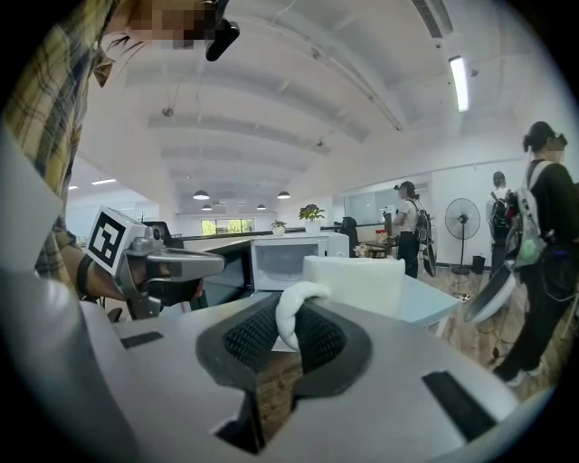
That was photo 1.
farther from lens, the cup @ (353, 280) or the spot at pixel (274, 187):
The spot at pixel (274, 187)
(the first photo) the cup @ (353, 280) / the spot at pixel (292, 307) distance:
0.2 ft
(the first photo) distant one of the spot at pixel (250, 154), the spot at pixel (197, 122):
The spot at pixel (250, 154)
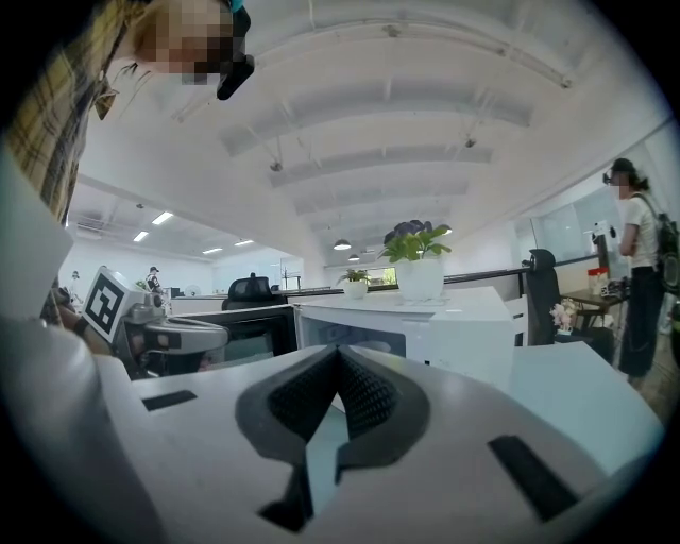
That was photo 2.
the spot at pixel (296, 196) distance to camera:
14.0 ft
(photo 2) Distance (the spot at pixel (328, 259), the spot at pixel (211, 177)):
16.6 ft
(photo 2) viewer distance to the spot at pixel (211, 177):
6.9 ft
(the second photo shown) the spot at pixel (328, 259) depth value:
21.9 ft
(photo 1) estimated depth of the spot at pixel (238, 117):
8.7 ft
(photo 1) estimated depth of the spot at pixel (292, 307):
0.3 ft
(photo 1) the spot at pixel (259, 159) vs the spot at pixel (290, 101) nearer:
The spot at pixel (290, 101)
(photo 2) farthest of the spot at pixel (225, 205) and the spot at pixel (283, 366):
The spot at pixel (225, 205)
